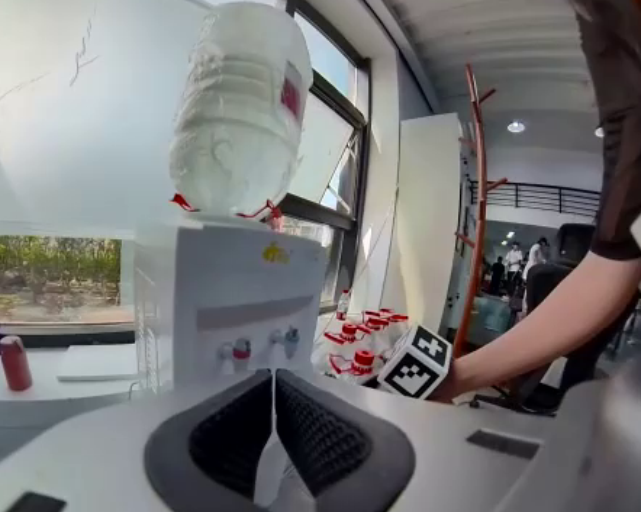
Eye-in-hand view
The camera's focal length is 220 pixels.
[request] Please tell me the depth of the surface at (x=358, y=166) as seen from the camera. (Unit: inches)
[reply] 64.7 inches
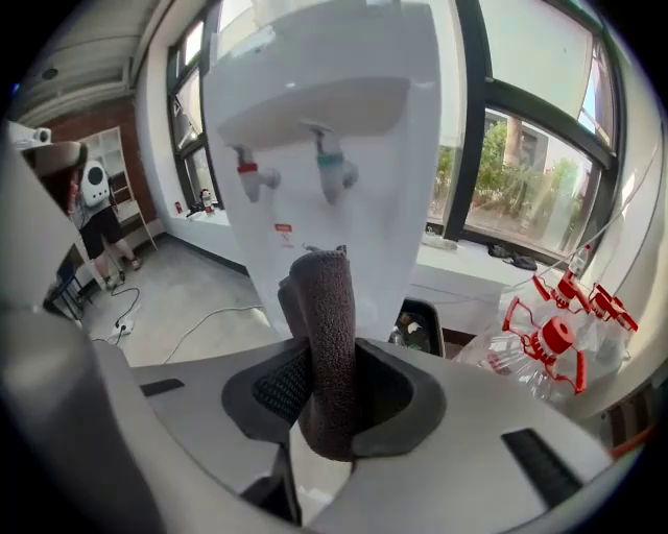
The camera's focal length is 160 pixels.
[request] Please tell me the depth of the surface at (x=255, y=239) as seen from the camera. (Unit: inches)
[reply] 10.4 inches
